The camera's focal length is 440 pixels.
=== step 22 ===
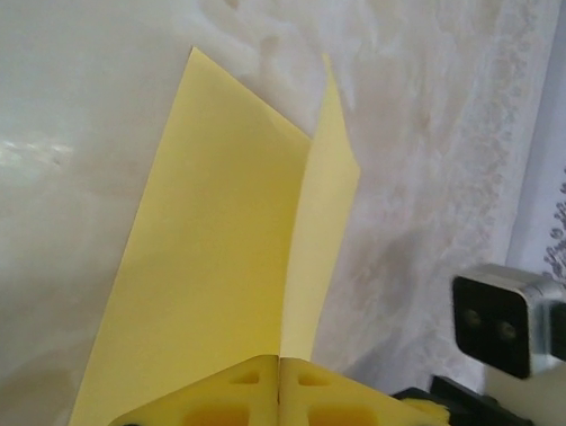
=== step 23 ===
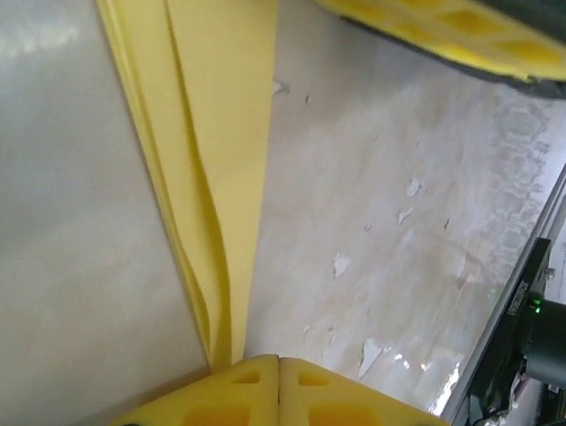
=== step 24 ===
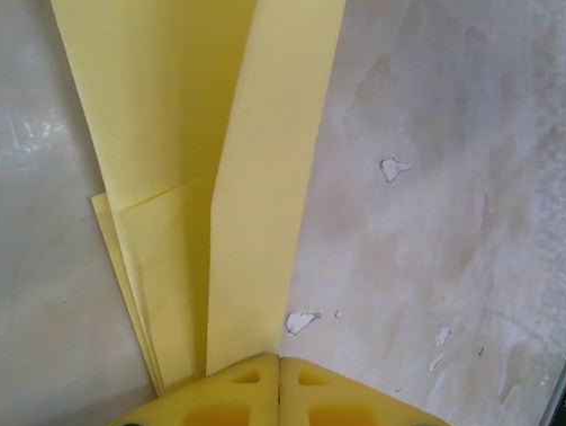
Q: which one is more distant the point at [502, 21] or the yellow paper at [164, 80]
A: The more distant is the point at [502, 21].
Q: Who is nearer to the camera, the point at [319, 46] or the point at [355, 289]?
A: The point at [319, 46] sits closer.
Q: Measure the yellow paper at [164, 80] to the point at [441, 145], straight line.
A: 4.2 inches
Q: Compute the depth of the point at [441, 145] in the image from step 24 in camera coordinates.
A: Depth: 5.8 inches.
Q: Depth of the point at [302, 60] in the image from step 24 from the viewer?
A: Around 3.3 inches.
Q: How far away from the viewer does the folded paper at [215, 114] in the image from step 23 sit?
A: Approximately 2.9 inches.
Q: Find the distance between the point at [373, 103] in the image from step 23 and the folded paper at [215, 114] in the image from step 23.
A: ~2.2 inches
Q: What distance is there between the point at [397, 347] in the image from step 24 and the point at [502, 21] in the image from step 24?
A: Roughly 5.3 inches.
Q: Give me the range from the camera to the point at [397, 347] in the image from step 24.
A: Estimated at 5.5 inches.
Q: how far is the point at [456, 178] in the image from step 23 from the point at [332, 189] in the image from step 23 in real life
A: ~3.8 inches
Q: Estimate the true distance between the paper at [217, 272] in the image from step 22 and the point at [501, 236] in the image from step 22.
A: 17.9 inches or so.
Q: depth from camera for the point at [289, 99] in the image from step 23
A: 3.5 inches from the camera.
